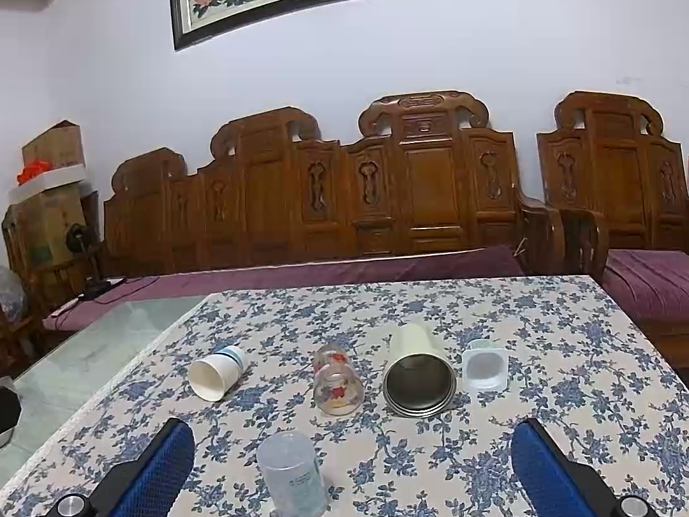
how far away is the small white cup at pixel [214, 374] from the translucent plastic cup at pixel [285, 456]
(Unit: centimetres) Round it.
26
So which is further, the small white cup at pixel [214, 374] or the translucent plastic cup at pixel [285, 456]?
small white cup
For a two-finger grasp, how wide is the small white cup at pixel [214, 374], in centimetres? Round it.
6
